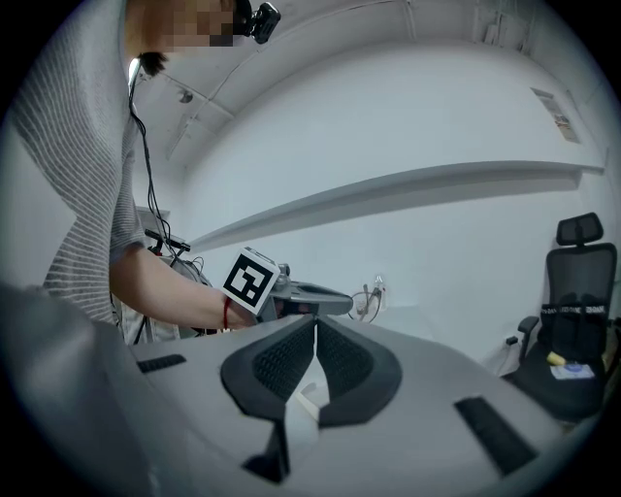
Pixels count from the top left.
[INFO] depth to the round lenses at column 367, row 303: 75.3 cm.
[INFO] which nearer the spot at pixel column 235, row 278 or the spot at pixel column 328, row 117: The spot at pixel column 235, row 278.
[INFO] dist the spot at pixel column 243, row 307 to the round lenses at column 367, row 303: 72.7 cm.
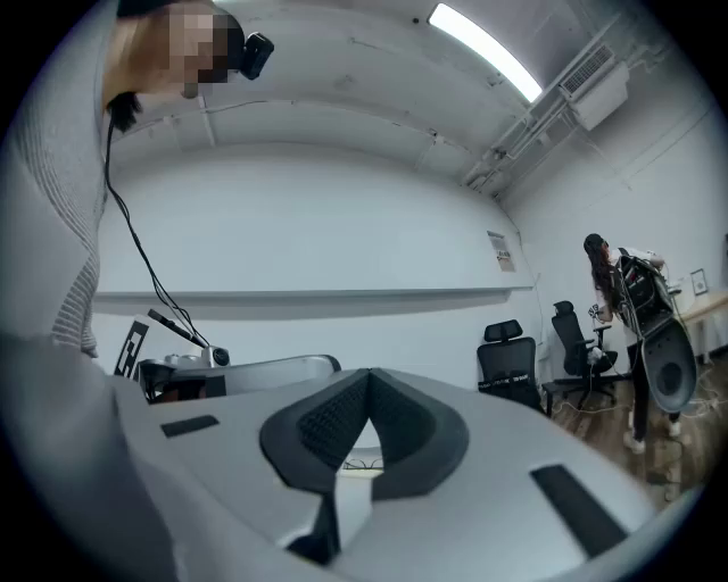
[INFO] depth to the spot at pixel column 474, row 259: 157.9 cm.
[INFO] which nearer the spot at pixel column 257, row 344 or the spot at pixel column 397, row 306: The spot at pixel column 257, row 344.
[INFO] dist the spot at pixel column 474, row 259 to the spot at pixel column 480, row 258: 10.9 cm.
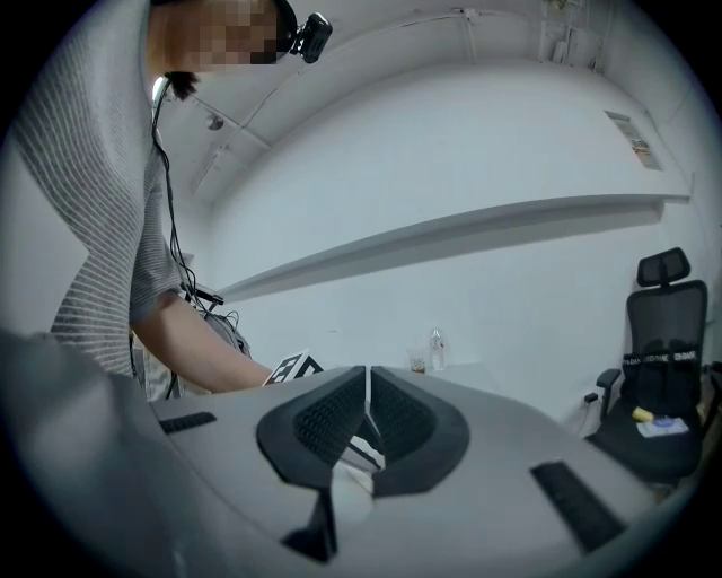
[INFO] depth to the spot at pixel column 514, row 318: 65.8 cm.
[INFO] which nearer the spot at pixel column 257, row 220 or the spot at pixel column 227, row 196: The spot at pixel column 257, row 220.
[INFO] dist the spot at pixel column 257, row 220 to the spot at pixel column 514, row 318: 200.4 cm.
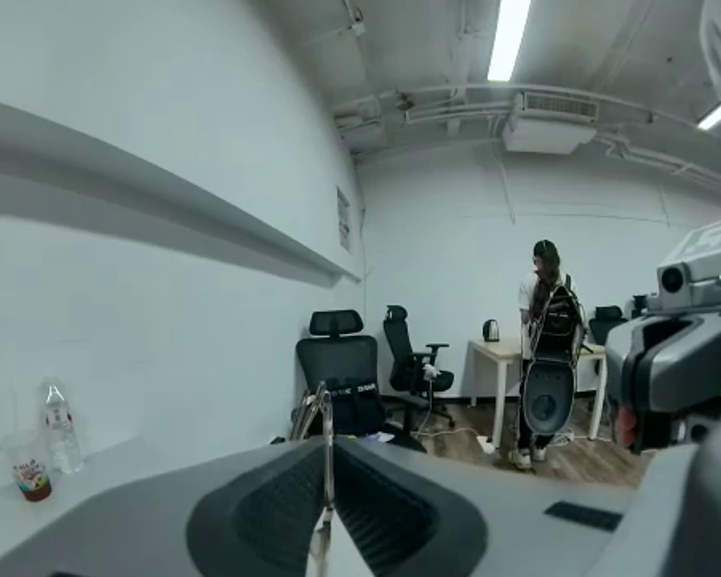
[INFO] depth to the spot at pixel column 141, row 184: 48.3 cm.
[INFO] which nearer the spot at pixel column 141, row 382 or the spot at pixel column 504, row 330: The spot at pixel column 141, row 382.
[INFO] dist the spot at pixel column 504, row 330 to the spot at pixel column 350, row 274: 179.9 cm.
